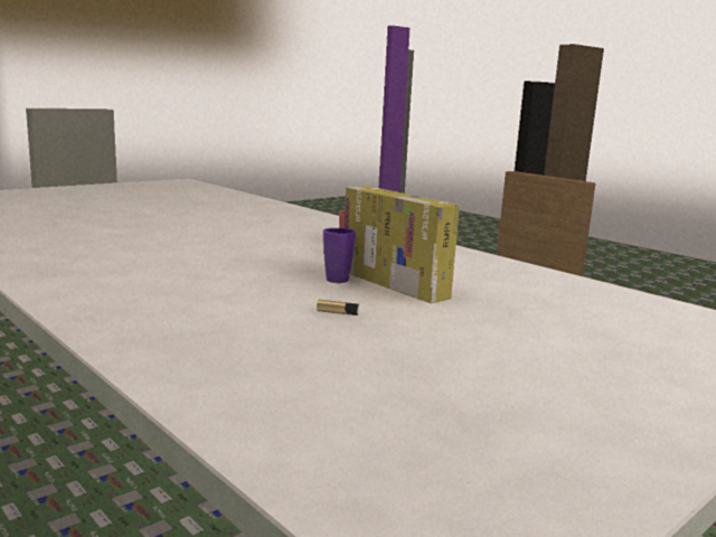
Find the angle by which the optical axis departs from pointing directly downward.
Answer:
75°
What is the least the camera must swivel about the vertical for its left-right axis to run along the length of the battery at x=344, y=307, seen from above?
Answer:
11°
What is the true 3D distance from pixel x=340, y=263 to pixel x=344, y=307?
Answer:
5.2 inches
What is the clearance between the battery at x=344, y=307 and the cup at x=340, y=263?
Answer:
4.4 inches
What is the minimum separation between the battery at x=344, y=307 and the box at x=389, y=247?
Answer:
4.0 inches
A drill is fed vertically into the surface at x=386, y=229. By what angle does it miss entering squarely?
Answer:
90°
